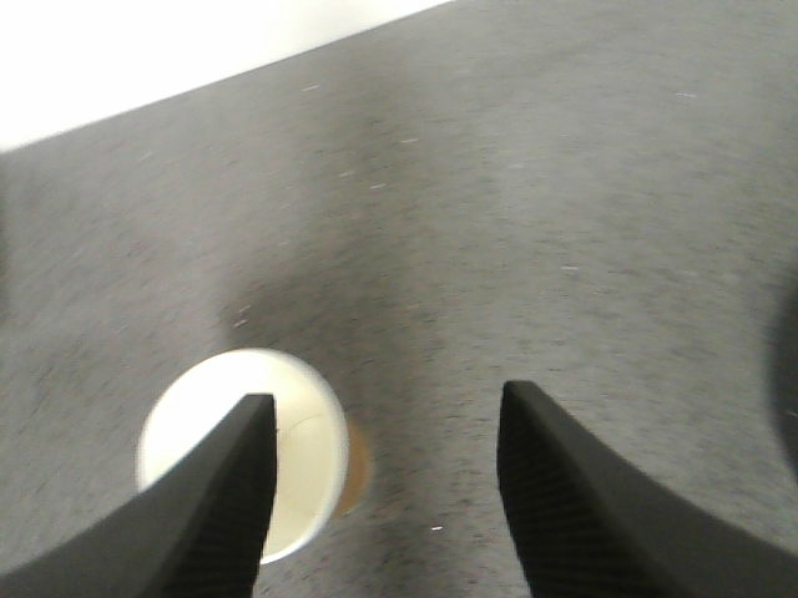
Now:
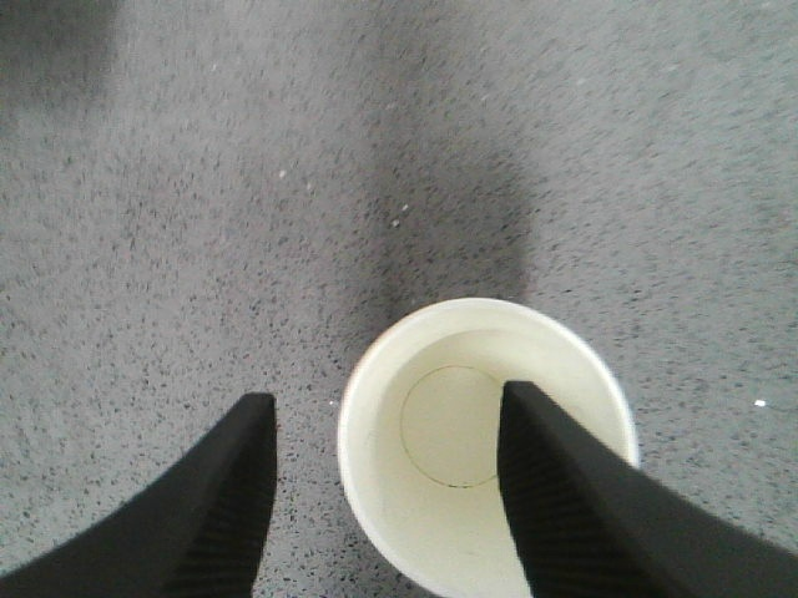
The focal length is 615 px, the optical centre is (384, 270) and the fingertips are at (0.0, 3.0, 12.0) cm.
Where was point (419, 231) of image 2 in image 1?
[259, 323]
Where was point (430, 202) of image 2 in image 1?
[262, 298]
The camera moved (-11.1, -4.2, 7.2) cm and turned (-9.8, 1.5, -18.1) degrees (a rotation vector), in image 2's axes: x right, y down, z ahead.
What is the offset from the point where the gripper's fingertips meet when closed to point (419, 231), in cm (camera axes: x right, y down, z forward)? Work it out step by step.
Match in image 1: (259, 323)
Lens distortion: small
Corrected for the turn = (259, 323) rotated by (9.8, -1.5, 18.1) degrees = (248, 175)
Parallax in x = 248 - 419 = -171 px
Pixels from centre = 248 - 384 = -136 px
Depth = (focal length * move right - pixels from centre * move ahead) / parallax = (615 * (-11.1) - (-136) * 7.2) / (-171) = (-6826.5 - (-979.2)) / (-171) = -5847.3 / (-171) = 34.2 cm
Right of the camera = (x - centre x) * depth / focal length = (419 - 384) * 34.2 / 615 = 1.9 cm
Down from the camera = (y - centre y) * depth / focal length = (231 - 270) * 34.2 / 615 = -2.2 cm
Offset = (right, down, depth) - fingertips = (1.9, -2.2, 34.2) - (0.0, 3.0, 12.0) = (1.9, -5.2, 22.2) cm
Between the fingers? no
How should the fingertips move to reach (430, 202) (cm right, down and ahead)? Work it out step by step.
Match in image 1: (262, 298)
Lens distortion: small
Corrected for the turn = (262, 298) rotated by (9.8, -1.5, 18.1) degrees = (258, 151)
Parallax in x = 258 - 430 = -172 px
Pixels from centre = 258 - 384 = -126 px
Depth = (focal length * move right - pixels from centre * move ahead) / parallax = (615 * (-11.1) - (-126) * 7.2) / (-172) = (-6826.5 - (-907.2)) / (-172) = -5919.3 / (-172) = 34.4 cm
Right of the camera = (x - centre x) * depth / focal length = (430 - 384) * 34.4 / 615 = 2.6 cm
Down from the camera = (y - centre y) * depth / focal length = (202 - 270) * 34.4 / 615 = -3.8 cm
Offset = (right, down, depth) - fingertips = (2.6, -3.8, 34.4) - (0.0, 3.0, 12.0) = (2.6, -6.8, 22.4) cm
Between the fingers? no
